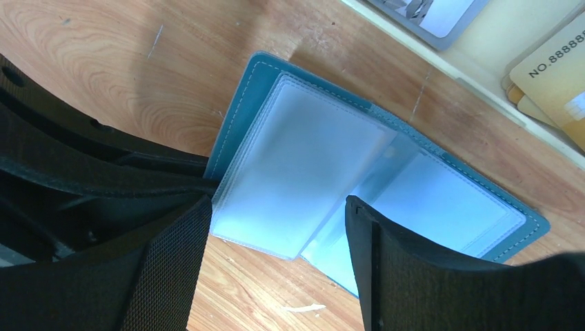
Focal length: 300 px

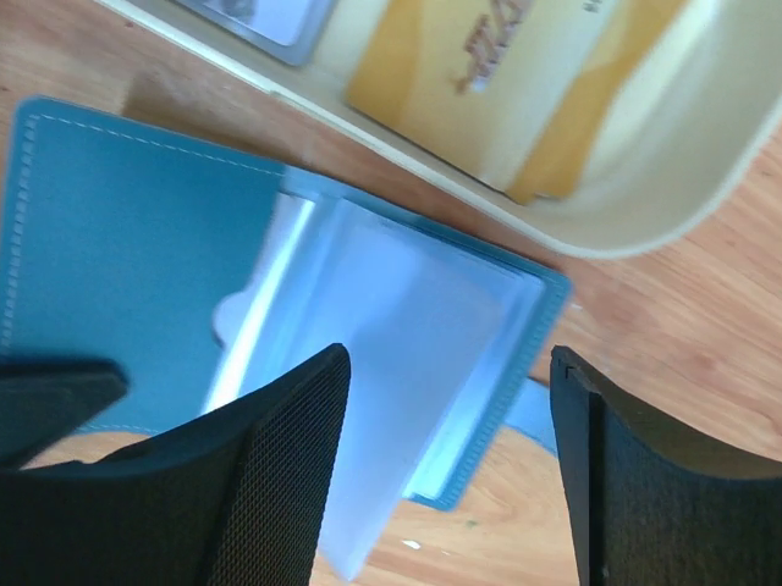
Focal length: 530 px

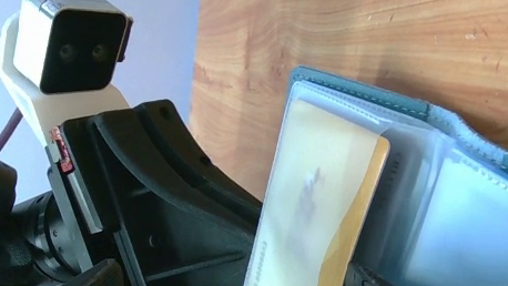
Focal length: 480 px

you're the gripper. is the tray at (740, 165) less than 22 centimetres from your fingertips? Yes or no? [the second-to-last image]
yes
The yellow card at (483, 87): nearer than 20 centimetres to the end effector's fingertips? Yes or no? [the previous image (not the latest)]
yes
